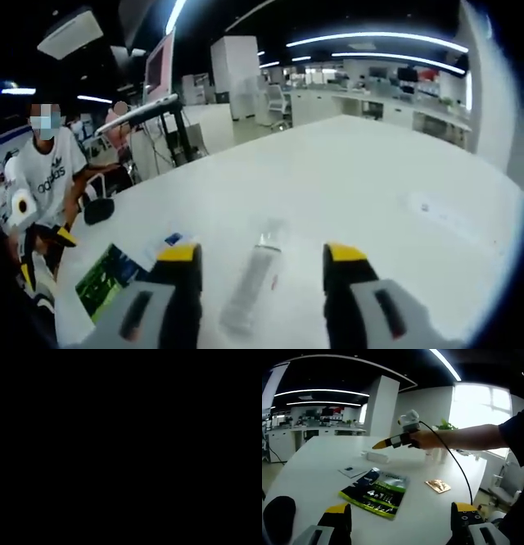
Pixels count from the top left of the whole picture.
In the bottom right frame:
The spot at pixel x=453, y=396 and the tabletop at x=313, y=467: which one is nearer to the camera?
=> the tabletop at x=313, y=467
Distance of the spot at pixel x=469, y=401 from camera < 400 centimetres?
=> yes
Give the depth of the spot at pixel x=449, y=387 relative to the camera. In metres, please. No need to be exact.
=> 2.19 metres
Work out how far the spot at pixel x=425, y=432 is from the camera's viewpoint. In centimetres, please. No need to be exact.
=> 33 centimetres
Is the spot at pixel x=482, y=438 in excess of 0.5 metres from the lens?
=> no
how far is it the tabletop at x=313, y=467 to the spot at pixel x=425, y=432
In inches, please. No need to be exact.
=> 15 inches
